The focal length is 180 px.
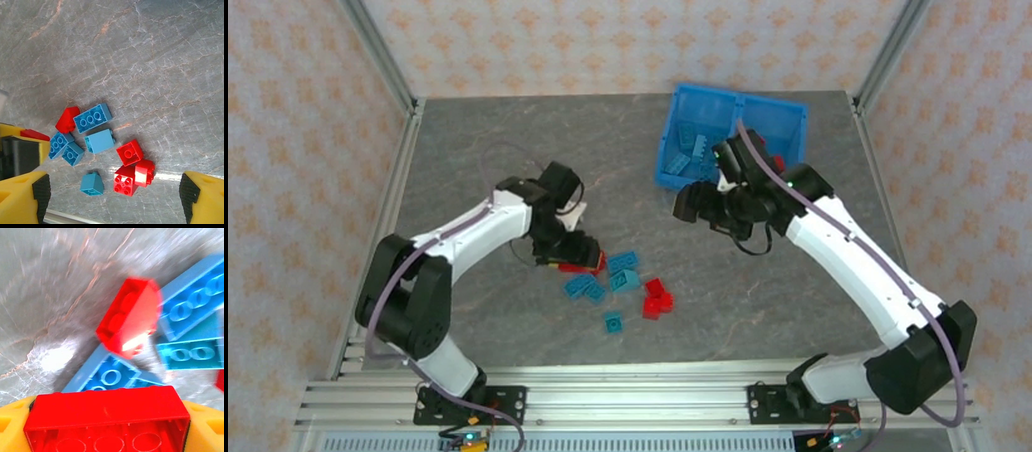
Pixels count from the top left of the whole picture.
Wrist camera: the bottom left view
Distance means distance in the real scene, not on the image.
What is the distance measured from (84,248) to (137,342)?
6.9 centimetres

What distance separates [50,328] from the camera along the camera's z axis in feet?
0.419

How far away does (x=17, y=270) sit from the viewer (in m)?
0.109

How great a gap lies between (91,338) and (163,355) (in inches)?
2.50

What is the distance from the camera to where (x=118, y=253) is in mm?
123

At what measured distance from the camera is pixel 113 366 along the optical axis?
132 mm

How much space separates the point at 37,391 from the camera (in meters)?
0.144

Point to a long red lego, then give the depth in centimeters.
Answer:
[107,414], 7.1 centimeters

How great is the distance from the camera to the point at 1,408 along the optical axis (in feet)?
0.249

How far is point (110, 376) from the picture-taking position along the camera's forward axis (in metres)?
0.134

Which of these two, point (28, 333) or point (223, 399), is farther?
point (223, 399)

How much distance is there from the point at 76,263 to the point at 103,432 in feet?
0.326

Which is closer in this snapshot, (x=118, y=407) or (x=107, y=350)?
(x=118, y=407)

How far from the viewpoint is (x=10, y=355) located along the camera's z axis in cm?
12.6

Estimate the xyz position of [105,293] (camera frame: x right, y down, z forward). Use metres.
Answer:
(-0.005, -0.033, 0.131)

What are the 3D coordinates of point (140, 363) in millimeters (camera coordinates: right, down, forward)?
(25, 21, 164)

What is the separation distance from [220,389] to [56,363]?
17.5 centimetres
